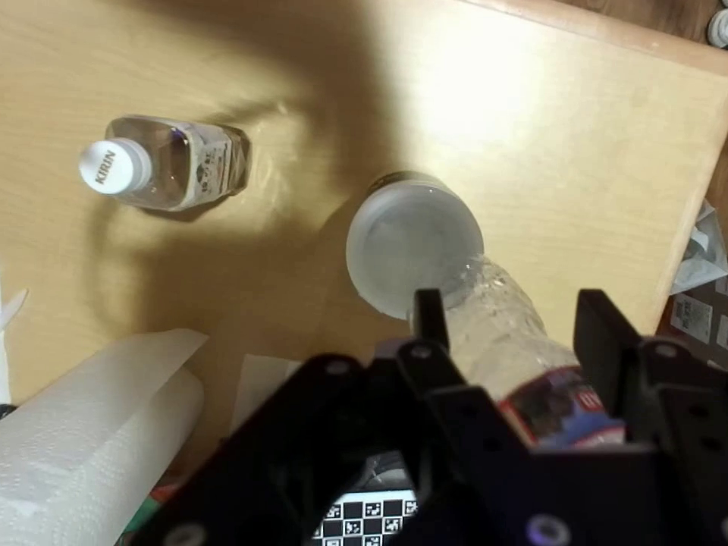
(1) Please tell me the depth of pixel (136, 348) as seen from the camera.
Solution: 528 millimeters
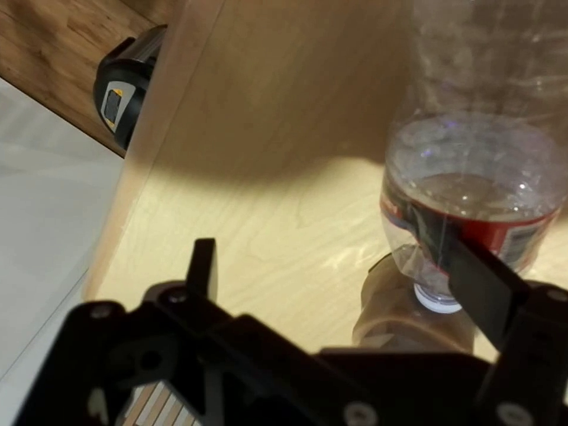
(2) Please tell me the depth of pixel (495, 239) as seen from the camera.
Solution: 164 millimeters
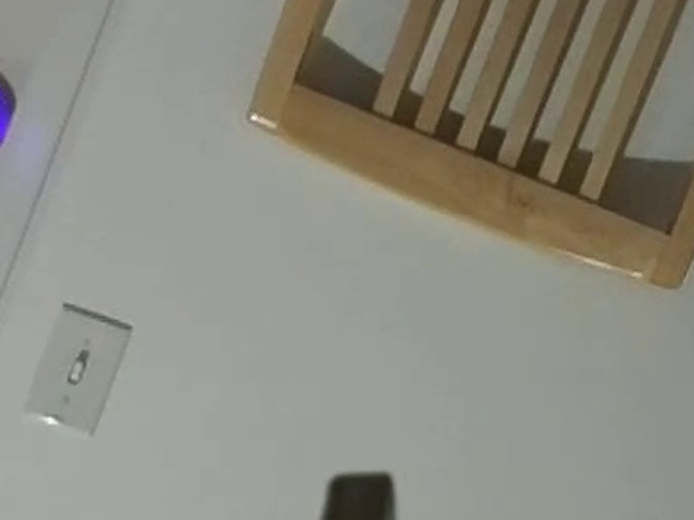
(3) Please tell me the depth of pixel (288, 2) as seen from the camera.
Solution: 1438 millimeters
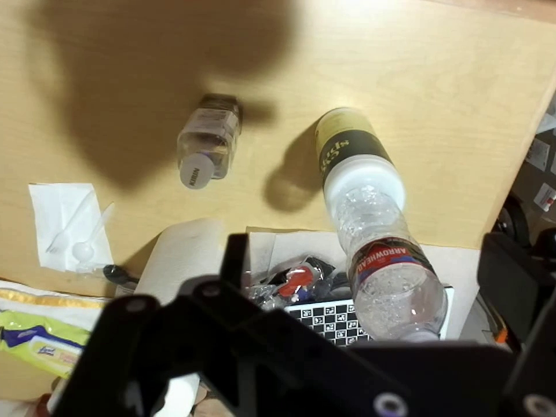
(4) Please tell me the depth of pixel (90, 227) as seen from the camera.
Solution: 697 millimeters
